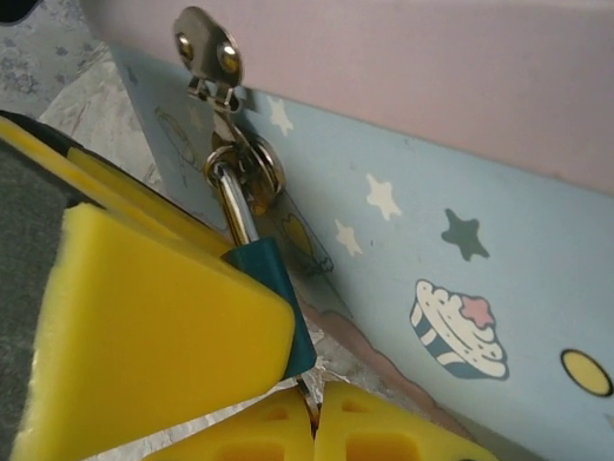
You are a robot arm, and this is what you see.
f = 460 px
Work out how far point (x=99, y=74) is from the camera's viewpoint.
Approximately 48.4 centimeters.
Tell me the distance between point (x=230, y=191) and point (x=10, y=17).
Approximately 5.3 centimeters.
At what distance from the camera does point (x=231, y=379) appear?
Approximately 7.6 centimeters.
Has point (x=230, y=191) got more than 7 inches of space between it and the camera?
Nope.
